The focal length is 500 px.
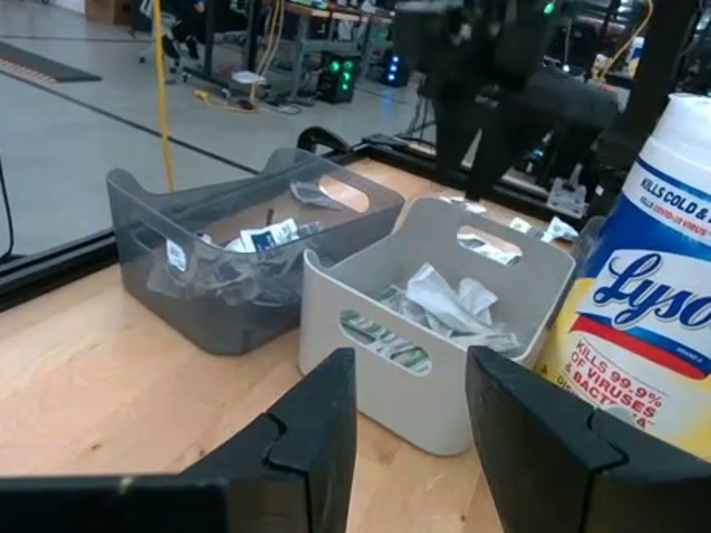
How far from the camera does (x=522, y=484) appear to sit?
77 mm

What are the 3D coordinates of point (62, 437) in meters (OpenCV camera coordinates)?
(-0.143, 0.084, 0.243)

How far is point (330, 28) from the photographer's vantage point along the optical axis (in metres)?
4.082

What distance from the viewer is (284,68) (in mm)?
4169

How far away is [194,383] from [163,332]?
5.1 centimetres

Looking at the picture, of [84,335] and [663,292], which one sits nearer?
[663,292]

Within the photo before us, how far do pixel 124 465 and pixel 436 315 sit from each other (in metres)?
0.232

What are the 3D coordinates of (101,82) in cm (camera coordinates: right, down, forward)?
(-172.2, -124.6, 342.6)

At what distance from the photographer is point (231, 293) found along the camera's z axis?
29.3 cm

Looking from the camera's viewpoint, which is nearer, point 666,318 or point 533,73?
point 666,318

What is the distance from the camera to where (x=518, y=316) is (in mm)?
419

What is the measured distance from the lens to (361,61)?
4.292 meters

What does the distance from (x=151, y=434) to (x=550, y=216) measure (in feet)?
2.016

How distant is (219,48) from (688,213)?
4758 mm

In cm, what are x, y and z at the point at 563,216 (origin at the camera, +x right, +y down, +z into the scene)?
(29.4, -7.1, 70.5)

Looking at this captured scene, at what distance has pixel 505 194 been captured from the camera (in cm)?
72.8

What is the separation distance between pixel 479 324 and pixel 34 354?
299mm

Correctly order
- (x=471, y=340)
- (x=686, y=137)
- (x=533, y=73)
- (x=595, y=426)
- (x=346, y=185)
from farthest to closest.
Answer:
(x=346, y=185), (x=471, y=340), (x=533, y=73), (x=686, y=137), (x=595, y=426)

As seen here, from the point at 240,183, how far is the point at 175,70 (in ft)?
13.511

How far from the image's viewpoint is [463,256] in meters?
0.428

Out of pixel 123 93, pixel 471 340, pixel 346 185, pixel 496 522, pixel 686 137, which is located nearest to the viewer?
pixel 686 137

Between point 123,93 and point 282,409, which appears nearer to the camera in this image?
point 282,409

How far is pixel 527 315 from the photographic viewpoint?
0.415 metres
